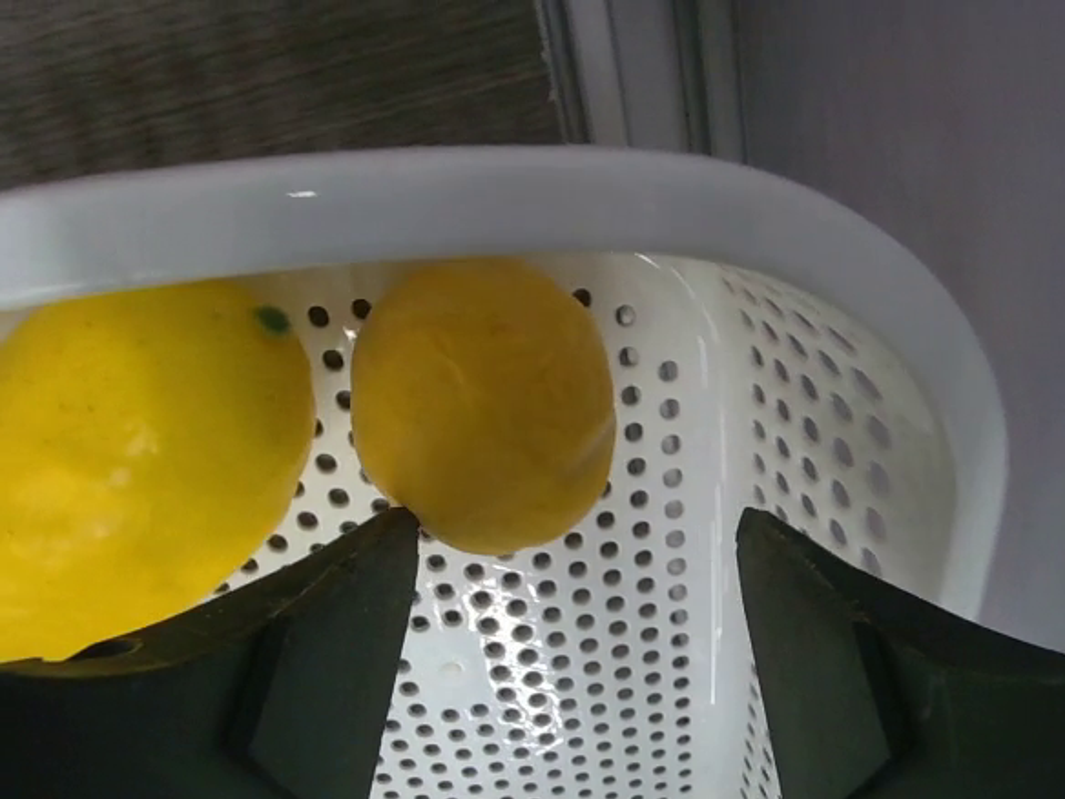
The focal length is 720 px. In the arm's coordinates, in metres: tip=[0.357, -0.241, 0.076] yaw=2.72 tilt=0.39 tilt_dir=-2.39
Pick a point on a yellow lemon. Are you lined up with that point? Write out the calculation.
Yellow lemon: pixel (484, 418)
Going straight down, the gripper lands at: (569, 507)
Gap right in the image ≈ -0.017 m
Gap up in the image ≈ 0.023 m
Image right, in the arm's axes = (cos(yaw), sin(yaw)) = (cos(2.72), sin(2.72)) = (-0.912, 0.409)
Image up, in the arm's axes = (-sin(yaw), cos(yaw)) = (-0.409, -0.912)
Move = gap right × image right + gap up × image up = -0.017 × (-0.912, 0.409) + 0.023 × (-0.409, -0.912) = (0.006, -0.028) m
Target = tip + move = (0.357, -0.241) + (0.006, -0.028) = (0.363, -0.269) m
Length of the move = √(0.006² + (-0.028)²) = 0.029 m
Lined up (within 0.02 m)? 0.029 ≥ 0.02, so no
